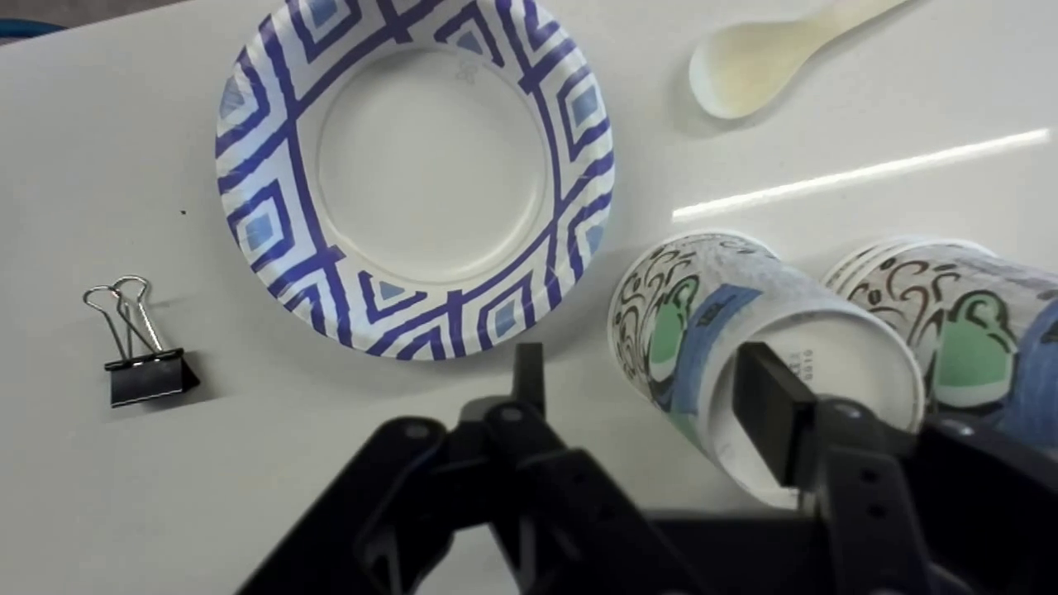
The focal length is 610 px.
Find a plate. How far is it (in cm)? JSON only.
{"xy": [417, 143], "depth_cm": 25.9}
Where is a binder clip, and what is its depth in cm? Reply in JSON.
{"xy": [152, 374], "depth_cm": 26.7}
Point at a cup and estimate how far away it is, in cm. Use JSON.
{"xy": [711, 296], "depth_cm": 19.9}
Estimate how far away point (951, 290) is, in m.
0.214
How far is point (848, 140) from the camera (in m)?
0.265
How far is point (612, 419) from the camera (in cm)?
28.8
